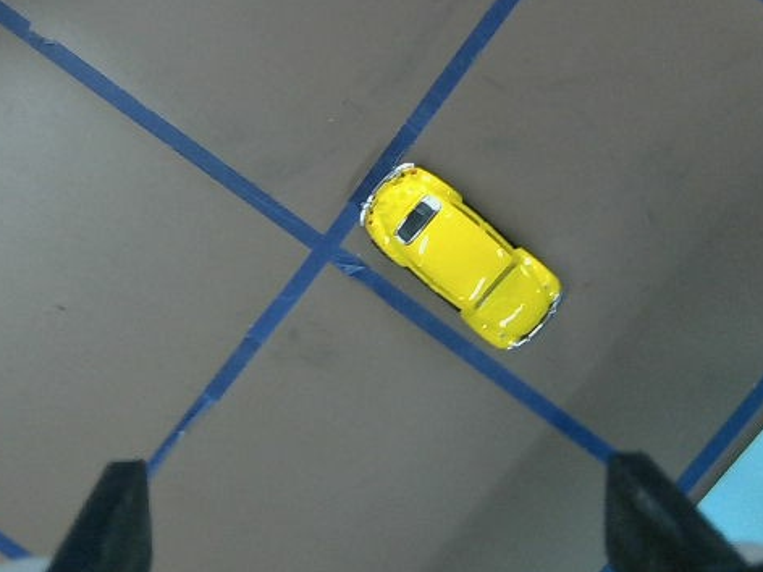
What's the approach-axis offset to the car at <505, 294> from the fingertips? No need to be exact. Roughly 21 cm.
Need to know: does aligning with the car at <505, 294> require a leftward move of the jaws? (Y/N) N
